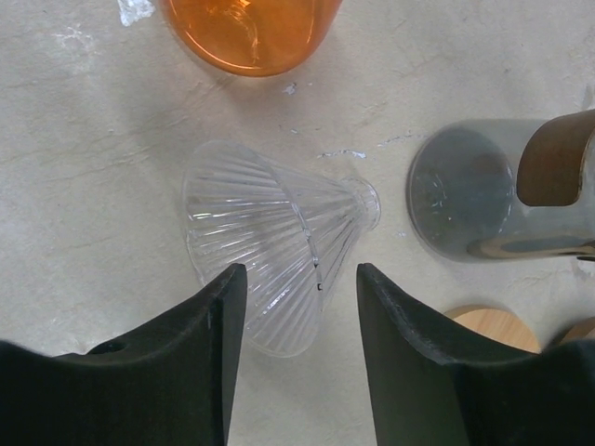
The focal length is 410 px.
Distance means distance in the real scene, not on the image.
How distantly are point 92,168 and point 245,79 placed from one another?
3.49 inches

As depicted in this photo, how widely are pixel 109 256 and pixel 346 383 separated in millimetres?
152

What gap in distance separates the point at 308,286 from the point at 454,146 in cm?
12.9

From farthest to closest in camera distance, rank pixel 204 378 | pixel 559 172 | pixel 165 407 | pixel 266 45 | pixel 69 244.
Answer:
pixel 266 45, pixel 69 244, pixel 559 172, pixel 204 378, pixel 165 407

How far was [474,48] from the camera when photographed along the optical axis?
26.0 centimetres

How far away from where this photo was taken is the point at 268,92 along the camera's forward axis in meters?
0.218

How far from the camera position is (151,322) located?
0.092 meters

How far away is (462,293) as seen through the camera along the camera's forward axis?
0.266m

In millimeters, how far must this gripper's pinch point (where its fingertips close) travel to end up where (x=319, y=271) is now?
84

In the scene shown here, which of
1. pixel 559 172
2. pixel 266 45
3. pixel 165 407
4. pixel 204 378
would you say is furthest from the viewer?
pixel 266 45

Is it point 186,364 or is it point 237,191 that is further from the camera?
point 237,191

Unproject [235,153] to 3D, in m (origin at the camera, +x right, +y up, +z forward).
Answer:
(-0.032, 0.036, 0.214)

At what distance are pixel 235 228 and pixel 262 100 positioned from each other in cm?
7.0

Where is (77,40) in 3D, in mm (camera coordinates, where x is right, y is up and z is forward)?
(-102, 85, 189)

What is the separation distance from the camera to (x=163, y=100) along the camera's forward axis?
0.202 m

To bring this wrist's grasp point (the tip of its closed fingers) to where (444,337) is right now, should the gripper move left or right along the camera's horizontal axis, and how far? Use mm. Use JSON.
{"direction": "right", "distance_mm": 28}

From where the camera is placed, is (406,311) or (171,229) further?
(171,229)

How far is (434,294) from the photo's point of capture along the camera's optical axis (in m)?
0.258

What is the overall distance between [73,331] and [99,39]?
0.139 metres

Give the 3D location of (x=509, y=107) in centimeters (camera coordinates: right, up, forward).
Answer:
(14.5, 7.9, 27.2)

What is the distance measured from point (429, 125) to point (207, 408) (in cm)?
21.9

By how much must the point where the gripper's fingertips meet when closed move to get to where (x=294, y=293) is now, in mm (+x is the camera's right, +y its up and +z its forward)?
(-3, -22, 78)

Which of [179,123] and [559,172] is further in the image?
[179,123]

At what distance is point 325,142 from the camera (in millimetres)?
230

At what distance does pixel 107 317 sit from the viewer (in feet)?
0.648

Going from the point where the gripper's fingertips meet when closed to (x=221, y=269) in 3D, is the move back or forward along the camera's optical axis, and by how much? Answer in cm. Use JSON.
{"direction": "forward", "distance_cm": 6.5}

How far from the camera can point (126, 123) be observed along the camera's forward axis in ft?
0.646
